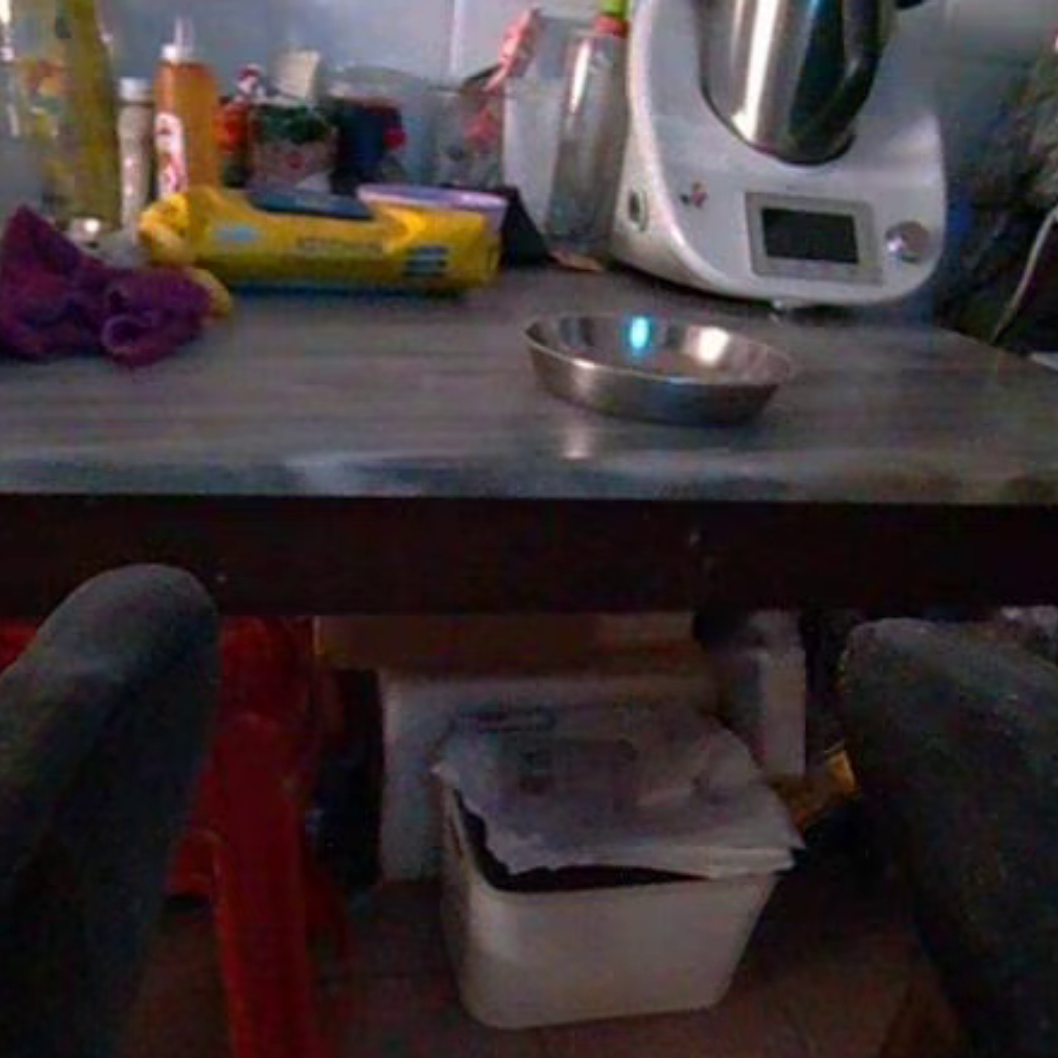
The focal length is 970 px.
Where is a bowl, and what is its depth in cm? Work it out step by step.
Pixel: (669, 385)
Edge pixels: (529, 350), (778, 388)
Apparent size = sqrt((778 - 529)^2 + (388 - 350)^2) = 252 px
True size: about 13.1 cm
Distance = focal length * true size / apparent size = 970 * 13.1 / 252 = 50.4 cm
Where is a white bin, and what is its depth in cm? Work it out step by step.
Pixel: (573, 955)
Edge pixels: (444, 900), (732, 976)
Apparent size = sqrt((732 - 444)^2 + (976 - 900)^2) = 298 px
True size: about 31.9 cm
Distance = focal length * true size / apparent size = 970 * 31.9 / 298 = 103.8 cm
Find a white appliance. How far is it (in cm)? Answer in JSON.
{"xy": [729, 217], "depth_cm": 82.6}
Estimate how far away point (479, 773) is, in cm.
95.3
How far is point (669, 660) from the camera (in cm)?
108.4
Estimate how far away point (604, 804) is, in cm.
93.6
